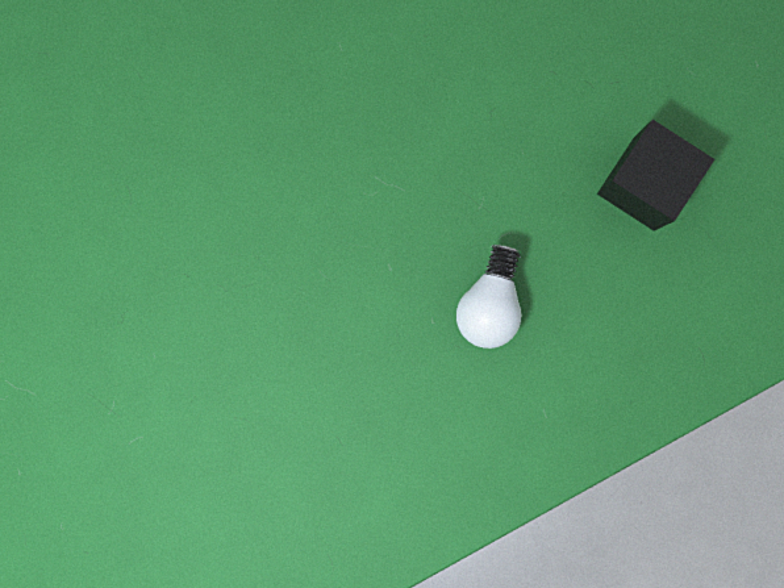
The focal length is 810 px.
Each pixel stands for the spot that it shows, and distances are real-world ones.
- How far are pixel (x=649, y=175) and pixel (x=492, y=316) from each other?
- Approx. 16.5 centimeters
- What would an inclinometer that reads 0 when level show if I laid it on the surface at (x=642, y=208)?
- Approx. 89 degrees
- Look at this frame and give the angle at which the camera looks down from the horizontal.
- Approx. 86 degrees
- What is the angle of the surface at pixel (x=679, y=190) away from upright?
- Approx. 90 degrees
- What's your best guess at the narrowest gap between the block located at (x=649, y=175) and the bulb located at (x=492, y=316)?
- Approx. 8.6 centimeters
